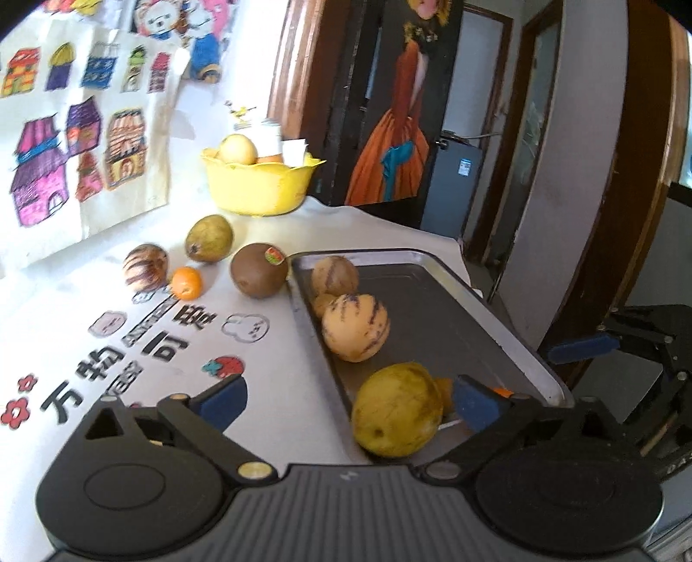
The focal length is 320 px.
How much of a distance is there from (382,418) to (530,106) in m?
2.517

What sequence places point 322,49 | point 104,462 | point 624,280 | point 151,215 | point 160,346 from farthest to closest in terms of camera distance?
point 624,280 → point 322,49 → point 151,215 → point 160,346 → point 104,462

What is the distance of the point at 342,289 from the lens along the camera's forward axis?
0.308 meters

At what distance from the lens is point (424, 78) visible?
3.249ft

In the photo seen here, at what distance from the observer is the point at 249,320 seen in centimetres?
27.5

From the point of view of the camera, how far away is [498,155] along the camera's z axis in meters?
2.009

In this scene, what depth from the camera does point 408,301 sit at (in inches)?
13.48

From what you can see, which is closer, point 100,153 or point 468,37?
point 100,153

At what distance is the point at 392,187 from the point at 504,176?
4.628 ft

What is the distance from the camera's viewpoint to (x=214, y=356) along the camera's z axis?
229 millimetres

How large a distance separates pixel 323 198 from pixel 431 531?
35.20 inches

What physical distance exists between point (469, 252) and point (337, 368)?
7.856 ft

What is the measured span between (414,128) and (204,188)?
90.4cm

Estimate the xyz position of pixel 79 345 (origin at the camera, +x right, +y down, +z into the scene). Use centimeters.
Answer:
(-22.3, 3.7, 19.4)

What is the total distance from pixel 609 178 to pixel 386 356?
3.050ft

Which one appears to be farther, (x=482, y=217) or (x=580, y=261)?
(x=482, y=217)

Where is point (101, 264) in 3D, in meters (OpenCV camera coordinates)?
(-0.297, -0.043, 0.299)

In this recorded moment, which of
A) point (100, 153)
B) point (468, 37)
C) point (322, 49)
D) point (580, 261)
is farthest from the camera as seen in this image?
point (468, 37)

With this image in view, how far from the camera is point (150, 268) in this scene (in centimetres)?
25.8

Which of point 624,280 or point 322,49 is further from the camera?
point 624,280

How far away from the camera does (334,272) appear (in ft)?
1.007

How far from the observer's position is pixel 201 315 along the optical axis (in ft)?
0.878

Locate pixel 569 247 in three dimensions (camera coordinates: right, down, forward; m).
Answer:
(0.812, -0.197, 0.965)
